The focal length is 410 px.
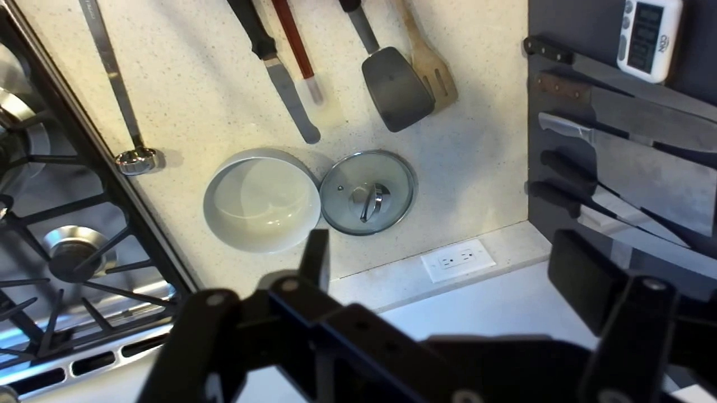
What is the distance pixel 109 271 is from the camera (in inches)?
27.23

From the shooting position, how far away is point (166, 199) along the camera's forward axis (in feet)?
2.153

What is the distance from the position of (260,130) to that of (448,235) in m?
0.426

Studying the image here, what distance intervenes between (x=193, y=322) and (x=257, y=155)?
1.744 feet

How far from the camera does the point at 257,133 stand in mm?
625

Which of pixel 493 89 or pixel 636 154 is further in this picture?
pixel 493 89

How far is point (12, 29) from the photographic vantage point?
467 millimetres

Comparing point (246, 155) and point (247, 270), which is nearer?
point (246, 155)

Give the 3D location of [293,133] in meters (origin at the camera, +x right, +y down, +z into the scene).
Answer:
(-0.106, -0.107, 0.637)

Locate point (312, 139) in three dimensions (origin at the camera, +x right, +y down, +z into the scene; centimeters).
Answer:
(-7.7, -9.9, 64.2)

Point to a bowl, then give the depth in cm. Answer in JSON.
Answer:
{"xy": [263, 204], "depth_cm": 67.8}

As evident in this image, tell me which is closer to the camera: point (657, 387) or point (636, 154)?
point (657, 387)

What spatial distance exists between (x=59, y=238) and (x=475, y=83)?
70.0cm

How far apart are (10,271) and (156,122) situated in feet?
1.153

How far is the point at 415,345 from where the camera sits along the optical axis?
8.6cm

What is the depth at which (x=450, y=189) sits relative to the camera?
0.764m

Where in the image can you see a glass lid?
(366,192)

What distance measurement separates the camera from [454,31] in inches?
23.82

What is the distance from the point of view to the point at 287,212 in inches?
27.28
